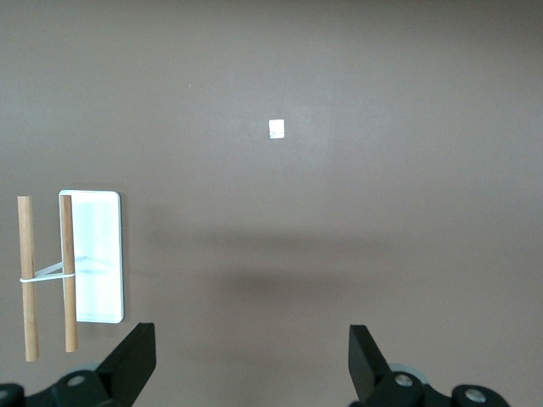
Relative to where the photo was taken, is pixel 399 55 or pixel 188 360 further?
pixel 188 360

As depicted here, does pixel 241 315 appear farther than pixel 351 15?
Yes

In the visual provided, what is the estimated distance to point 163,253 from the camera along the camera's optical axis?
22.99 inches

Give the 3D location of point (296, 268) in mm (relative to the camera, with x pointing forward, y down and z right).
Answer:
(576, 107, 39)

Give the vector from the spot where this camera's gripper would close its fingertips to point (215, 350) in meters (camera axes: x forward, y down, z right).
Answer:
(0.437, 0.201, -0.098)

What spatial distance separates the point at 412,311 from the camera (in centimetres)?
57.5

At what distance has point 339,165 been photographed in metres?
0.553

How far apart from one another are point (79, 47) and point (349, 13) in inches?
17.85

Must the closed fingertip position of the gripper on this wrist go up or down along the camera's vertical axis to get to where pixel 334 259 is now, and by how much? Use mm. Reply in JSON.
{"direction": "down", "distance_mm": 29}

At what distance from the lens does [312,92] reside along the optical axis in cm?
54.1

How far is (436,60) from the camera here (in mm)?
527

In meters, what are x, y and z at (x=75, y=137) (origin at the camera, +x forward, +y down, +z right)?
(0.568, -0.121, -0.345)

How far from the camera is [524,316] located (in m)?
0.568

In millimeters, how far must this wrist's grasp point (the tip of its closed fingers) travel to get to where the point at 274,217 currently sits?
406

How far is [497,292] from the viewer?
56.5 centimetres

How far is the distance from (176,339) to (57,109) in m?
0.458

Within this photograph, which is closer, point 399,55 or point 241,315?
point 399,55

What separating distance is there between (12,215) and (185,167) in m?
0.332

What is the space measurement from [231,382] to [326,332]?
0.661 ft

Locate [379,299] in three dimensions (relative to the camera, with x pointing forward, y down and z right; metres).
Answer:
(0.576, 0.163, 0.185)

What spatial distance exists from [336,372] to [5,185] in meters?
0.685

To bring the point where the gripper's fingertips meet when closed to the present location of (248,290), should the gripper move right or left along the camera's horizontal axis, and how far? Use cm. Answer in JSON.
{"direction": "left", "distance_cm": 3.6}

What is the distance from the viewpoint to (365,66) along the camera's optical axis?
1.748 feet

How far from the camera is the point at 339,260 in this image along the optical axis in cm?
57.1

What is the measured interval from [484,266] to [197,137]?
0.540m
